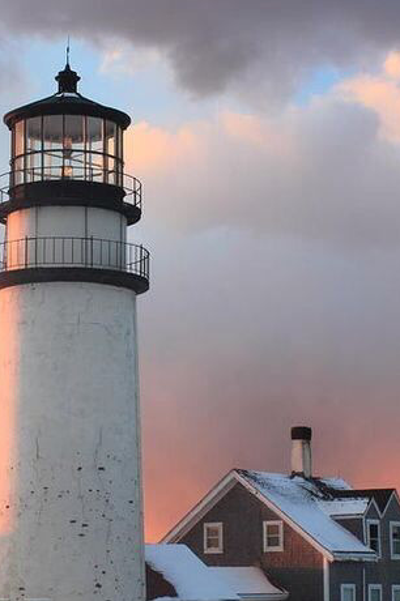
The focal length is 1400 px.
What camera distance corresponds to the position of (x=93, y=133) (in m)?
38.5

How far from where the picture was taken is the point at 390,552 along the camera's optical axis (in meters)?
48.3

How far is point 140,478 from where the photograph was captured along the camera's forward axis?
38004mm

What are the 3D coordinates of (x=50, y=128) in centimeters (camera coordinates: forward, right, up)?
(3847, -410, 470)

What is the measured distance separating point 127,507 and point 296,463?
1524 cm

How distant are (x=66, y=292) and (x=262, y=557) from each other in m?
13.4

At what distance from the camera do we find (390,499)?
48652 mm

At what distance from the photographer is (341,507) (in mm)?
48043

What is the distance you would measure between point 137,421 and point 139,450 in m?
0.79

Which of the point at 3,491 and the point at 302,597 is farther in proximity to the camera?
the point at 302,597

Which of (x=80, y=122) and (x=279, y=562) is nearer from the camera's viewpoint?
(x=80, y=122)

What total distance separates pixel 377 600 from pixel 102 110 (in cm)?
1941

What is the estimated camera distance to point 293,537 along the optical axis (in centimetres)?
4548

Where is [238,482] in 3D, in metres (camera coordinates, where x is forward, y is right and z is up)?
(47.34, 1.31, -6.18)

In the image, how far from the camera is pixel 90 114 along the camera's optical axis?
3822 cm

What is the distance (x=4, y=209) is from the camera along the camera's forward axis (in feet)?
127

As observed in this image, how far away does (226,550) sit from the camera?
47214 mm

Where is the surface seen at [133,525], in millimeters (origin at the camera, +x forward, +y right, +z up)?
(37331, -1768, -6041)

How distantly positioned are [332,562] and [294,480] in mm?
5727

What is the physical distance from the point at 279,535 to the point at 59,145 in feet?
50.7
